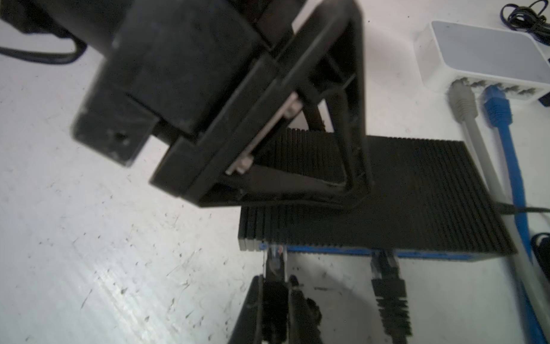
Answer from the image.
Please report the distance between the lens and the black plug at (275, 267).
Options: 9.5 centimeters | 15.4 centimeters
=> 9.5 centimeters
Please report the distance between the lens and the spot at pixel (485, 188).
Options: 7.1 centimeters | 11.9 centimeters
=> 11.9 centimeters
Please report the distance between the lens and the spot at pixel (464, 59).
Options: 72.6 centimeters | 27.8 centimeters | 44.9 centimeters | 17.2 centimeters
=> 17.2 centimeters
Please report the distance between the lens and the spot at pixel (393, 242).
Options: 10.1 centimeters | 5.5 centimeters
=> 10.1 centimeters
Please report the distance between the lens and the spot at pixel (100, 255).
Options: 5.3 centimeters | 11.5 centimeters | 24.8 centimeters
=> 11.5 centimeters
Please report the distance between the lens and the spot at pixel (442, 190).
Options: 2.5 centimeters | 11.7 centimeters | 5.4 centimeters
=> 11.7 centimeters
